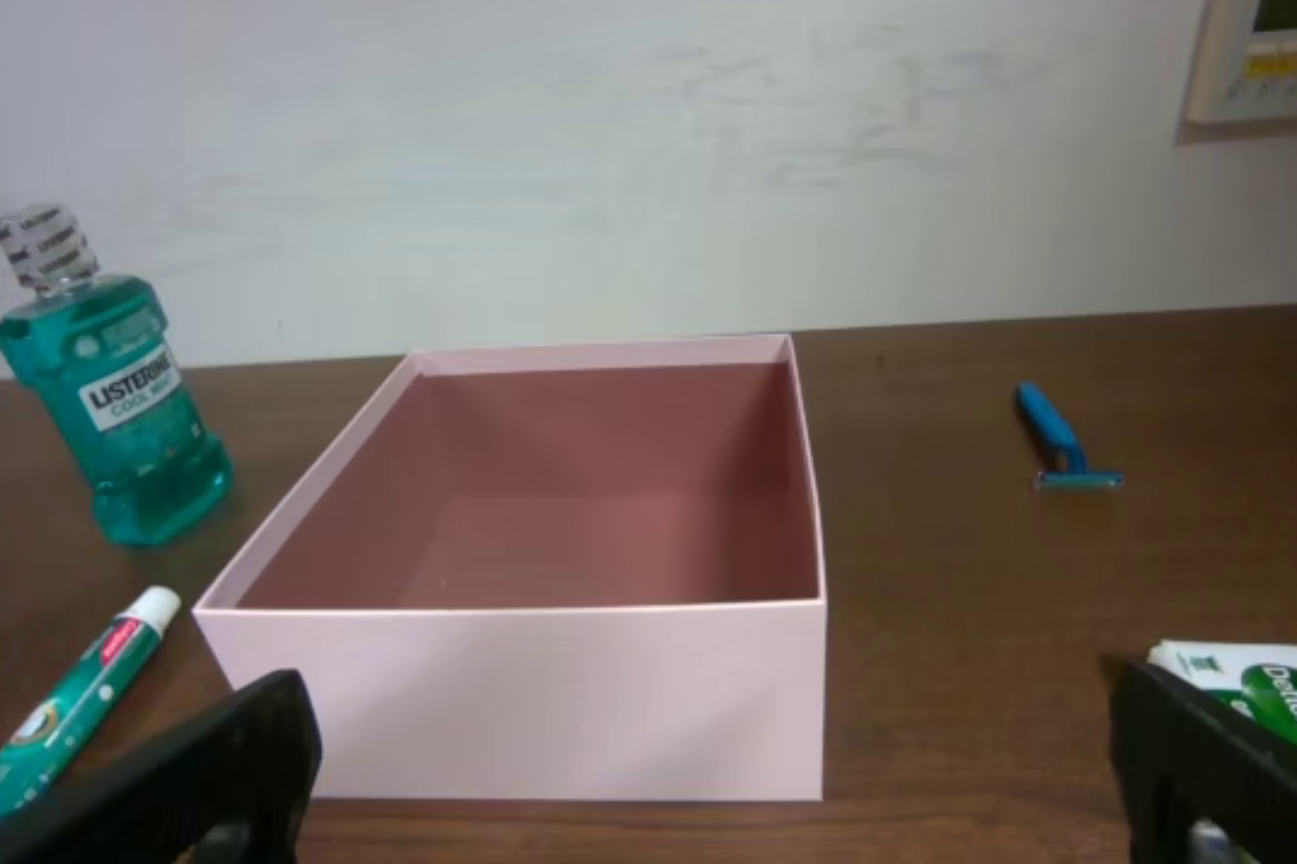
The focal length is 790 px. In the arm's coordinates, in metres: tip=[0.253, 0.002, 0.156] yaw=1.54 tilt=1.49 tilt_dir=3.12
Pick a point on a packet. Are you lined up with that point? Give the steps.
Packet: pixel (1286, 710)
Going straight down, the gripper lands: below the picture
Offset right in the picture ≈ 0.184 m
Offset up in the picture ≈ 0.112 m
Picture right, in the arm's axes = (cos(yaw), sin(yaw)) = (cos(1.54), sin(1.54)) = (0.031, 1.000)
Picture up, in the arm's axes = (-sin(yaw), cos(yaw)) = (-1.000, 0.031)
Move = offset right × picture right + offset up × picture up = 0.184 × (0.031, 1.000) + 0.112 × (-1.000, 0.031) = (-0.106, 0.187) m
Goal = tip + move = (0.253, 0.002) + (-0.106, 0.187) = (0.147, 0.189) m
Length of the move = √((-0.106)² + 0.187²) = 0.215 m
Lined up (within 0.02 m)? 0.215 ≥ 0.02, so no
